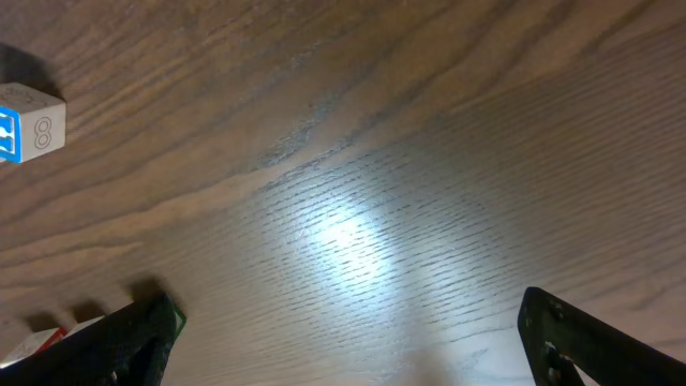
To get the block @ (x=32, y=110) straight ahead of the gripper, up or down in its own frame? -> Up
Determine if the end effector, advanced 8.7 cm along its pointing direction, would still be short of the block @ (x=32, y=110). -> Yes
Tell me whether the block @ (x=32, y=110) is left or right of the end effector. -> left
